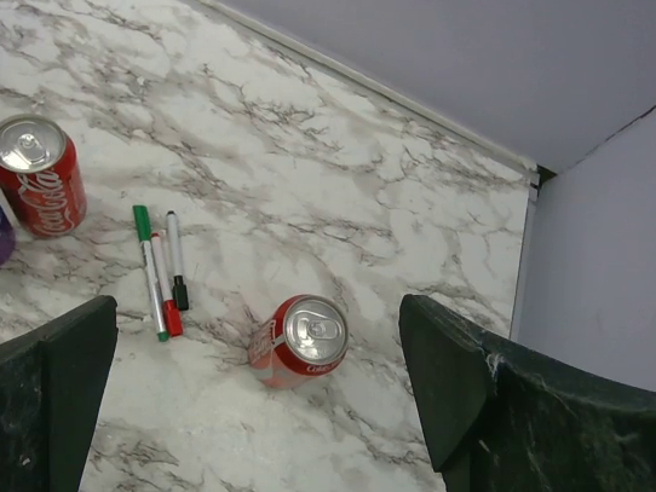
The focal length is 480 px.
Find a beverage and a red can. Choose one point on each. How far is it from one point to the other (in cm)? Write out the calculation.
Beverage: pixel (300, 345), depth ≈ 35.8 cm
Red can: pixel (32, 156), depth ≈ 35.8 cm
Gap across the image ≈ 24.8 cm
Depth gap = 35.8 − 35.8 = 0.0 cm
Straight-line distance = √(gap across the image² + depth gap²) = √(24.8² + 0.0²) = 24.8 cm
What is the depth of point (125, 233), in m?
0.473
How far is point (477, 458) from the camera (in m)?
0.094
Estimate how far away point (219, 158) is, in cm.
53.7
